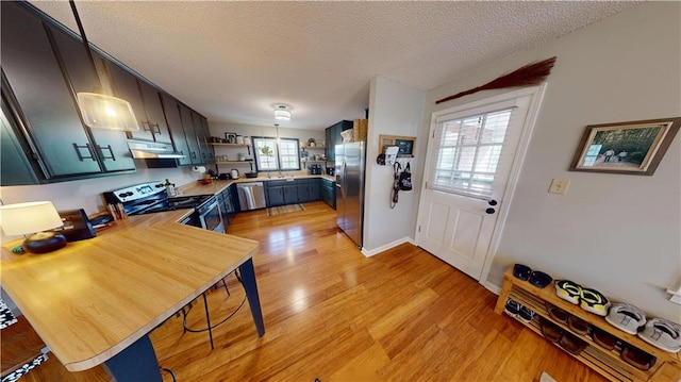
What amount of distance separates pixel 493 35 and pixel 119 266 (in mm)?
2761

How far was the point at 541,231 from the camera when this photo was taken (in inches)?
56.9

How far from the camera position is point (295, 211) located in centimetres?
388

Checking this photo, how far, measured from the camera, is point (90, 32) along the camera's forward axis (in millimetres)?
1182

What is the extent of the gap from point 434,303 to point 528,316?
693 millimetres

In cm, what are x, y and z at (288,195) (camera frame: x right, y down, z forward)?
(-125, 10, 418)

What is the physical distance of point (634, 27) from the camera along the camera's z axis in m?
1.02

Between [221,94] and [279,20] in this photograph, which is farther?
[221,94]

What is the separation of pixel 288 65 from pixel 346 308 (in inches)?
90.8

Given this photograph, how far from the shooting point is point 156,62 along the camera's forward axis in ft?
5.02

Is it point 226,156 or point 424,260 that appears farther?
point 226,156

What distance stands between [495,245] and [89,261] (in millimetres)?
3023

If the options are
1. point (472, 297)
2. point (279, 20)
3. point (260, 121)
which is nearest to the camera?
point (279, 20)

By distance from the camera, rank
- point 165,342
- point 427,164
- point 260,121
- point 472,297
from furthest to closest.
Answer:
point 260,121
point 427,164
point 472,297
point 165,342

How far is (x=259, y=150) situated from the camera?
4.23 metres

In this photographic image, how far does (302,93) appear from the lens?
7.27 ft

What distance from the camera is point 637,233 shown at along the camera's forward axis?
3.53ft

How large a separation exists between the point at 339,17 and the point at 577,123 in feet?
5.86

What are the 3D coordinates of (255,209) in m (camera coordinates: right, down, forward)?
(-1.96, 0.42, 4.01)

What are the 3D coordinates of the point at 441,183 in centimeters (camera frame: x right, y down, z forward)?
(123, -9, 212)

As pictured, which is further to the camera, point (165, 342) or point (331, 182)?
point (331, 182)

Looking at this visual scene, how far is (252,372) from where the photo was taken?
1160 millimetres

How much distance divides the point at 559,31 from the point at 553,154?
0.86m
